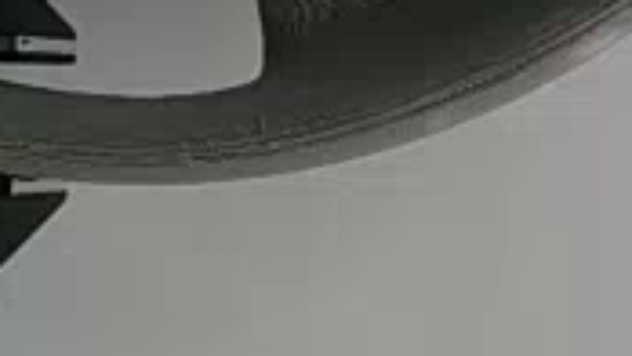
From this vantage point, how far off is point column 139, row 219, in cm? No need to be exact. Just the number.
23
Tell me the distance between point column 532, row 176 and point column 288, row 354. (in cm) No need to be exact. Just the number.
9
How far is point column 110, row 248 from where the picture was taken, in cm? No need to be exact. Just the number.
23
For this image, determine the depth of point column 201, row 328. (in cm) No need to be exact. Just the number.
23
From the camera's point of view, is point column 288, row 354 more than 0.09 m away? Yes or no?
Yes.
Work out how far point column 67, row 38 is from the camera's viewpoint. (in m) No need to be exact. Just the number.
0.14
